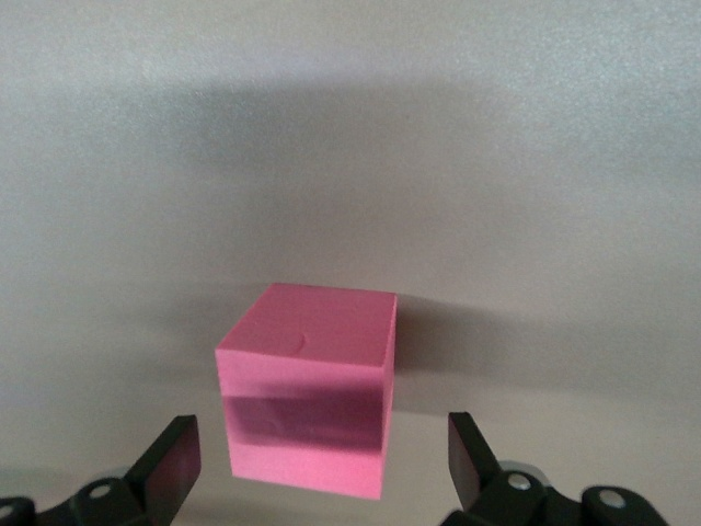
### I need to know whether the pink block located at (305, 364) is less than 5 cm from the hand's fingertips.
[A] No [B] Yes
B

